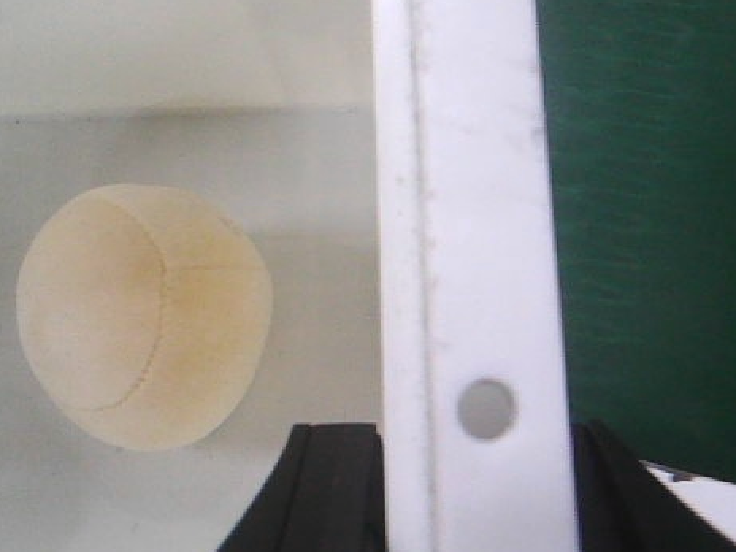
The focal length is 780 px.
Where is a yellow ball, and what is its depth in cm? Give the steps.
Pixel: (145, 294)
Endpoints: (34, 241), (248, 384)
Apparent size = √((248 - 34)² + (384 - 241)²) = 257 px
True size ≈ 8.3 cm
Depth = focal length × true size / apparent size = 780 × 8.3 / 257 = 25.2 cm
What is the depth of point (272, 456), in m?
0.287
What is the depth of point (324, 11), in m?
0.238
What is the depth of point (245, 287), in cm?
27.0
